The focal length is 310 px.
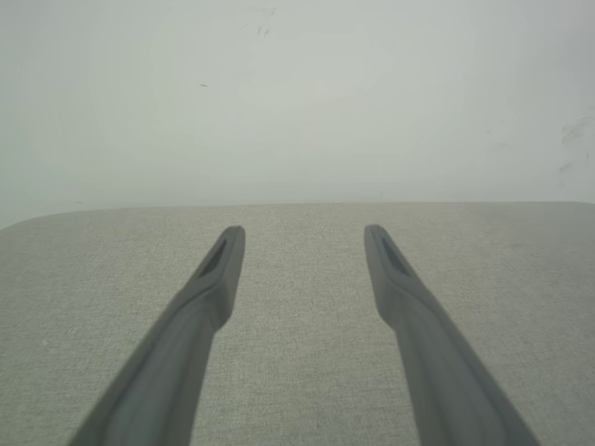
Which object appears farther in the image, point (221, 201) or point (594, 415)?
point (221, 201)

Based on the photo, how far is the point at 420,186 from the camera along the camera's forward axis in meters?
0.685

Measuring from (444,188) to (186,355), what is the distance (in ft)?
2.410

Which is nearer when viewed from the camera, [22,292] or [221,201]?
[22,292]

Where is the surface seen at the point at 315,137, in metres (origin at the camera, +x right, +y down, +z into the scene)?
(0.037, -0.172, 0.604)

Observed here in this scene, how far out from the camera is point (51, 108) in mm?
538

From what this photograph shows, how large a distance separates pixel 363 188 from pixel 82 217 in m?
0.512

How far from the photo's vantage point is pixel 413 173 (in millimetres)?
667

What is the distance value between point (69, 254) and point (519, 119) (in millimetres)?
840

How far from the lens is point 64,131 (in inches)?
22.04

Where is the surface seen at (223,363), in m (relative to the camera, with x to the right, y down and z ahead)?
(-0.056, 0.107, 0.239)

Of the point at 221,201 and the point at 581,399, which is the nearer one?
the point at 581,399

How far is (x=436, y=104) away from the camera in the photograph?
0.594 meters

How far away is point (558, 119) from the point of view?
63.5cm

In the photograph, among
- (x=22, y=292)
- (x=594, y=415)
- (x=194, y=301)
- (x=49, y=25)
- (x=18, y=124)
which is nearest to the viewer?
(x=194, y=301)

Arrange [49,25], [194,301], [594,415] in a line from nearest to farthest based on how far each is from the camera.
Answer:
[194,301], [594,415], [49,25]

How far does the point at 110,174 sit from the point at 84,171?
46 mm

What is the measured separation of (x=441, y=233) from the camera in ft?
1.347

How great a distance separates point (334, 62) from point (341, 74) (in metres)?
0.024

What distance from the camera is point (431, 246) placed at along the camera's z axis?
1.237 feet

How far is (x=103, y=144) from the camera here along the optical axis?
57.8 cm

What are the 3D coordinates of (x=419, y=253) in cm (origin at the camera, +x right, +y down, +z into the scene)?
(14.9, 3.7, 36.3)

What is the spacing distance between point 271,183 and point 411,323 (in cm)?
59.0
